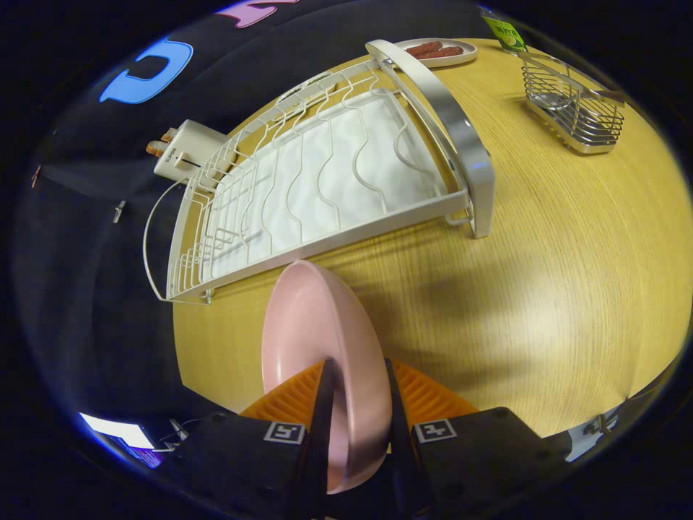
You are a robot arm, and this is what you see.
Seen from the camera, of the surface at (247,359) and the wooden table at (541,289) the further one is the surface at (247,359).
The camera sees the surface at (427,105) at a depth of 21 cm.
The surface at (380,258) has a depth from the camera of 19 cm.
